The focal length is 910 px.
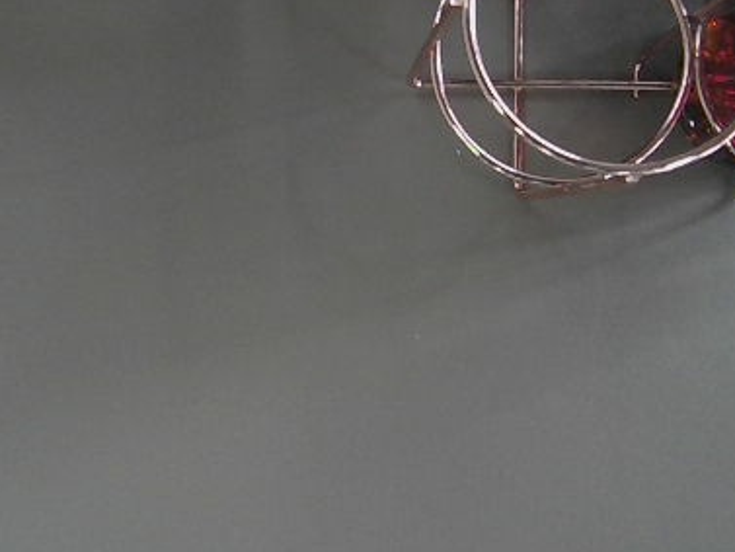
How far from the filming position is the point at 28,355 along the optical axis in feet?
1.14

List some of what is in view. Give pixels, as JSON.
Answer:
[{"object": "basket", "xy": [517, 90]}]

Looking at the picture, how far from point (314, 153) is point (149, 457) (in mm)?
135

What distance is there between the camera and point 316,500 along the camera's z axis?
1.172 feet

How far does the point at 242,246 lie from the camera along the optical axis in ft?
1.16

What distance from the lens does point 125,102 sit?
34.8 cm

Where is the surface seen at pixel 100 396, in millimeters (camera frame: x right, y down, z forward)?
(-104, 47, 350)

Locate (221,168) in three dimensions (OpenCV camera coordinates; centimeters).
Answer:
(-5.7, -4.2, 35.2)

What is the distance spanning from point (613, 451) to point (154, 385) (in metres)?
0.18

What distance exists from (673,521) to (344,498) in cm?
12.8

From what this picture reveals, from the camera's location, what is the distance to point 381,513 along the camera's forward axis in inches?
14.14

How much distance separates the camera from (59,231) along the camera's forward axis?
13.67 inches

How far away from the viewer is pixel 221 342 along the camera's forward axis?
35.3 centimetres

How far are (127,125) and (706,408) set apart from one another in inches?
9.92

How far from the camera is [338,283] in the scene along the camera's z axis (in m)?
0.36
